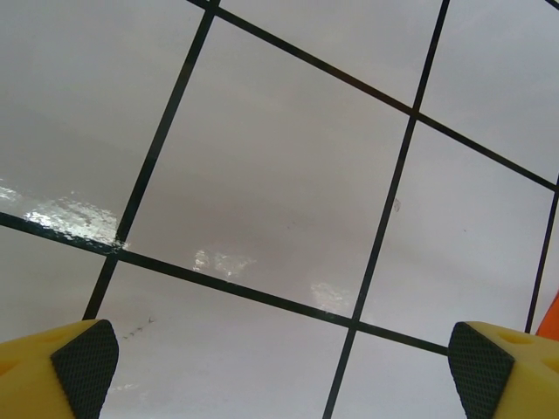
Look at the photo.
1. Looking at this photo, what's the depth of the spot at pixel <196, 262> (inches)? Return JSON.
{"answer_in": 5.1}
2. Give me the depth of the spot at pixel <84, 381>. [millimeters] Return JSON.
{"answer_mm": 81}
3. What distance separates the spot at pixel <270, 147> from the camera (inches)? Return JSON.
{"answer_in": 5.5}
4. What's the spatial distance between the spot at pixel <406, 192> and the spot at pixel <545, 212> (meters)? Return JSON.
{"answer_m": 0.090}
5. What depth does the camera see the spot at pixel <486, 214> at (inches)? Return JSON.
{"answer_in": 6.8}
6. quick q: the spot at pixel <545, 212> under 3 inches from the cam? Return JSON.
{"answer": false}
